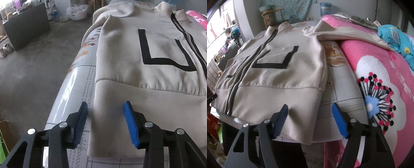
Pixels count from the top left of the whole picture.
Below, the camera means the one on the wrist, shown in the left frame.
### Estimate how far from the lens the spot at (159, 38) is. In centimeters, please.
Close to 20.8cm.

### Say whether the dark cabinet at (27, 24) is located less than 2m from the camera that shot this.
yes

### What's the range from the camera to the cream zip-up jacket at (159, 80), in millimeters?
About 138mm from the camera.

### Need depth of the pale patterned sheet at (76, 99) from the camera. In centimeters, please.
Looks like 13.0cm.

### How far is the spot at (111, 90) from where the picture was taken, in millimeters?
Approximately 120mm.

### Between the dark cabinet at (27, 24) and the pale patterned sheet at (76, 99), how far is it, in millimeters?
~1349mm

